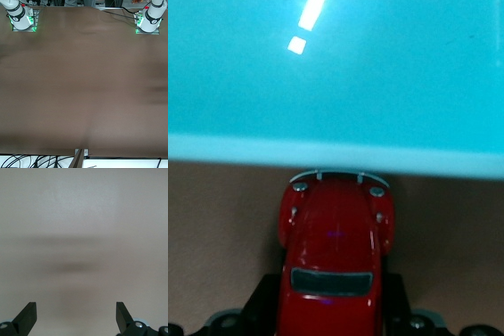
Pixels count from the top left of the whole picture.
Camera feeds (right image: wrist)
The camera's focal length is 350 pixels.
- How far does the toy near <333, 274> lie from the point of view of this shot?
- Approx. 0.123 metres.
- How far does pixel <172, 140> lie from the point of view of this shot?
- Approx. 0.165 metres.
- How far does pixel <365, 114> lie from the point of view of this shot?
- Approx. 0.159 metres.
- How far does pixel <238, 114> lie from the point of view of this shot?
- Approx. 0.162 metres.
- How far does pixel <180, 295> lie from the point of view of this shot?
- Approx. 0.167 metres.
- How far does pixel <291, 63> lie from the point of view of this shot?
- Approx. 0.162 metres.
